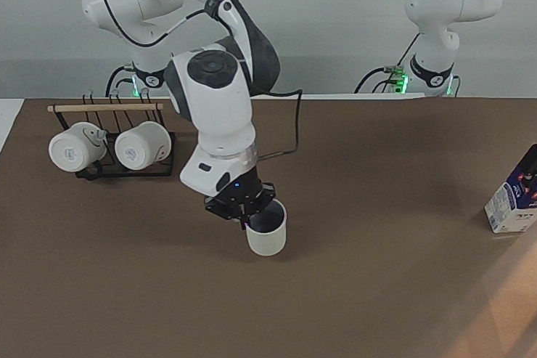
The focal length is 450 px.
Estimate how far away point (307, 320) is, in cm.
88.2
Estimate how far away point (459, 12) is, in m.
1.13
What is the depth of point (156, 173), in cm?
108.8
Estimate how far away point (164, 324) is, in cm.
87.4
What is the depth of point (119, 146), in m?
0.96
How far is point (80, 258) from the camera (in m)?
0.95
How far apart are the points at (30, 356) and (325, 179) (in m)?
0.71
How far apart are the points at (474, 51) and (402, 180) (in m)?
1.12
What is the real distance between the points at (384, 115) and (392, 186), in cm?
23.9
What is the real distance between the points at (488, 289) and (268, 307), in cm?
45.5
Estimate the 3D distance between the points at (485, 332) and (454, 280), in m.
0.12
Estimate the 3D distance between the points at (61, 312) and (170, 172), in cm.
38.7
